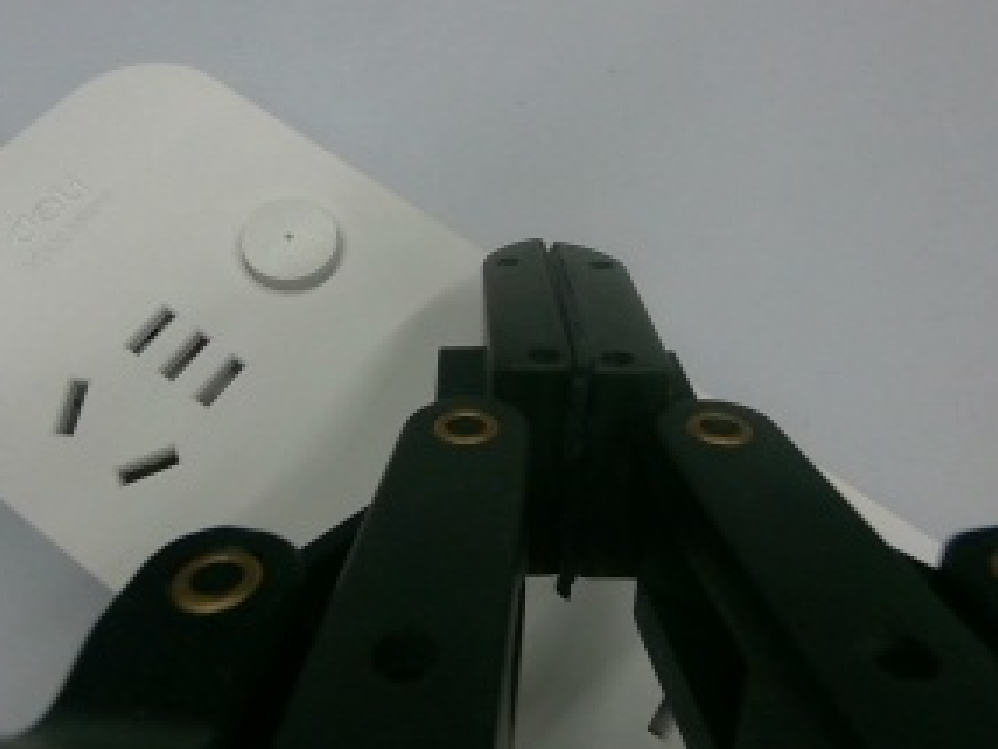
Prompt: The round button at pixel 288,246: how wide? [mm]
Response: ~14 millimeters

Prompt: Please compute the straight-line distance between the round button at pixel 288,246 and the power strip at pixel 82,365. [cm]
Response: ~3 centimeters

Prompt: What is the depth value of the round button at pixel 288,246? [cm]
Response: ~11 centimeters

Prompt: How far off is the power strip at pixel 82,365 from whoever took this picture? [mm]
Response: ~104 millimeters

